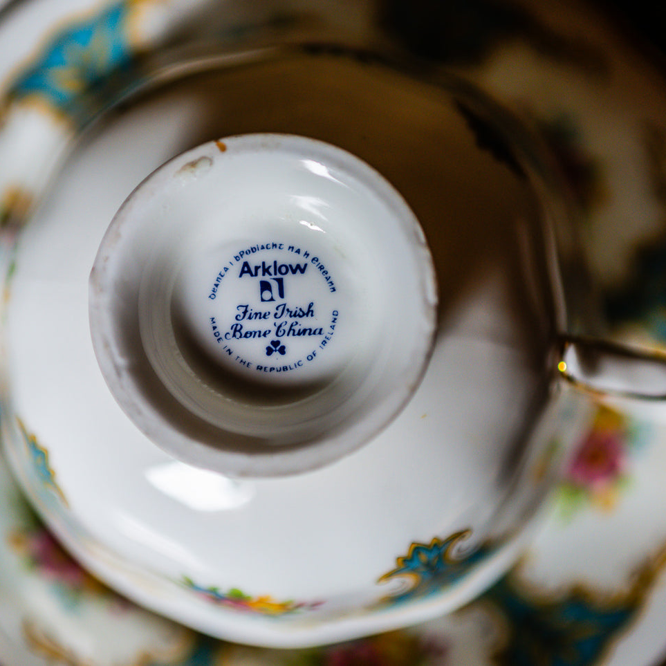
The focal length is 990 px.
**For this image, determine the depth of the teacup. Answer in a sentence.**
From the viewpoint of this photo, the teacup is 143 millimeters away.

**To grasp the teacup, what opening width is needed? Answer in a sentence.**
The breadth of the teacup is about 85 millimeters.

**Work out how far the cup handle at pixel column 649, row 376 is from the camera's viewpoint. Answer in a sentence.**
The camera sees the cup handle at pixel column 649, row 376 at a depth of 131 millimeters.

